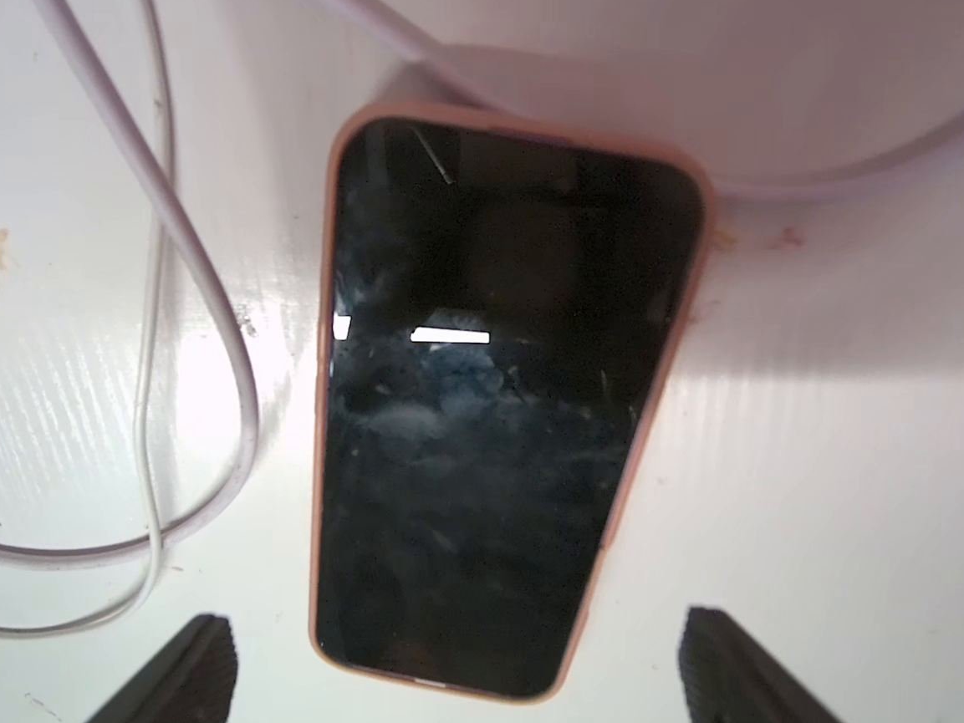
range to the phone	11.1 centimetres
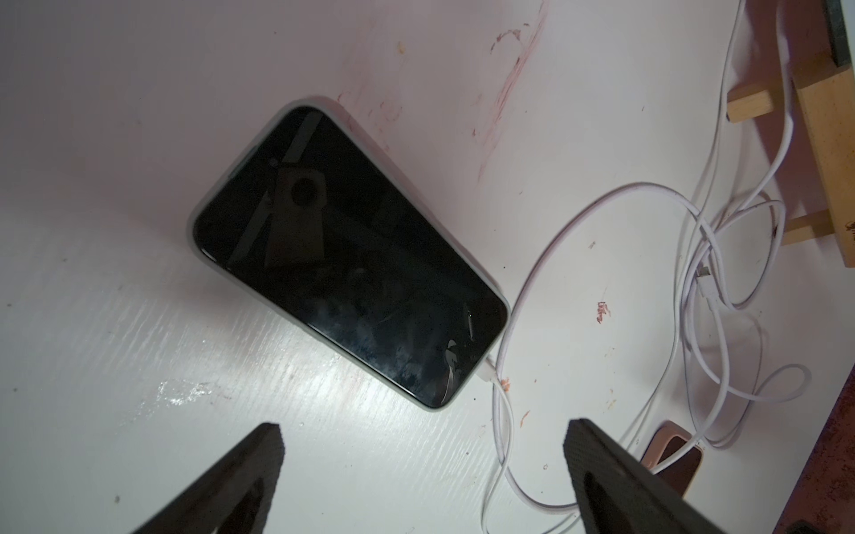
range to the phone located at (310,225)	12.6 centimetres
